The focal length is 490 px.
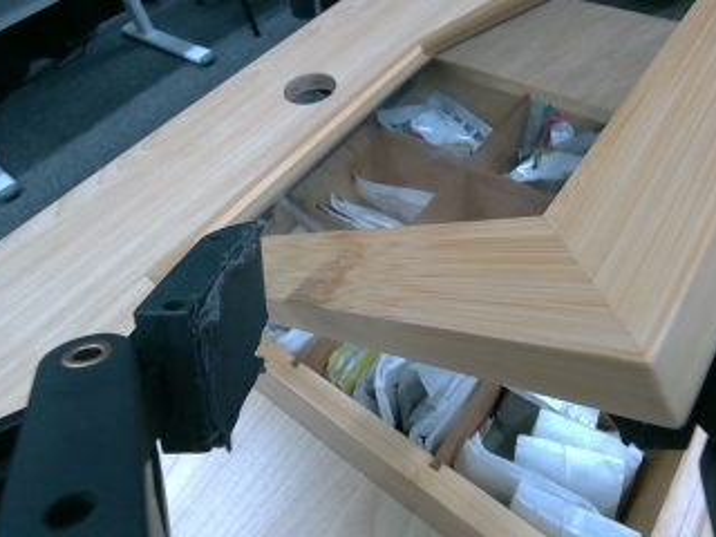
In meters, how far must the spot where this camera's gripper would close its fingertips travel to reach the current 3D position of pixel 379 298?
0.010

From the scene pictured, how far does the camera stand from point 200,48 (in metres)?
1.751

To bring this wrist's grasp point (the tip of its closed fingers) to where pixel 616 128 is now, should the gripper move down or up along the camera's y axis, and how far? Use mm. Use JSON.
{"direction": "up", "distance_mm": 34}

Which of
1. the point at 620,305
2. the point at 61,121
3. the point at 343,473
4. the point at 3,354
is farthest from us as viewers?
the point at 61,121

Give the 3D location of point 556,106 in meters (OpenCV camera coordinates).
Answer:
(0.116, -0.095, 0.278)

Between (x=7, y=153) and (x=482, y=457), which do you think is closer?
(x=482, y=457)

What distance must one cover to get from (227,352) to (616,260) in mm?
69

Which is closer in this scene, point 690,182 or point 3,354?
point 690,182

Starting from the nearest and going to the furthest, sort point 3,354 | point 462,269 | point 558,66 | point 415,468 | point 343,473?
point 462,269, point 415,468, point 343,473, point 3,354, point 558,66

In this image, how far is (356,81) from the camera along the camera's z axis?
1.480ft

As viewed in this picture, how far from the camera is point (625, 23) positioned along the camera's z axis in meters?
0.448

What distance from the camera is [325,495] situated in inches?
9.53

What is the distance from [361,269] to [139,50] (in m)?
2.124

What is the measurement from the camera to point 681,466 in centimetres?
16.0

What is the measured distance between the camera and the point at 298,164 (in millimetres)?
274

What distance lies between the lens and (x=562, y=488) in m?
0.167

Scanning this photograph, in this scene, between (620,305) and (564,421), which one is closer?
(620,305)

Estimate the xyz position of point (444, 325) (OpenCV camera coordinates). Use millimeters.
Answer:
(16, 11, 90)

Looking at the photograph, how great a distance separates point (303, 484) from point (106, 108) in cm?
179.4

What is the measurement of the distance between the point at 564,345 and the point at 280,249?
132 millimetres

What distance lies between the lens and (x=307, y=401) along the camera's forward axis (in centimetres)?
19.5

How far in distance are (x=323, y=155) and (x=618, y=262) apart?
8.75 inches

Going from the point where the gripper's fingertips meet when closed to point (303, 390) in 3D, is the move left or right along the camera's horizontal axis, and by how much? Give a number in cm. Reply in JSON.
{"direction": "left", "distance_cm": 3.6}

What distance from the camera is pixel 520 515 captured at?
0.161 meters

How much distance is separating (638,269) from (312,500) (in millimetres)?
214

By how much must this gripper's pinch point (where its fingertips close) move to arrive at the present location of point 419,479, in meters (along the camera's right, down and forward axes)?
(0.008, 0.073, 0.060)

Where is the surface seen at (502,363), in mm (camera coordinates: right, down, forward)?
(25, 16, 83)
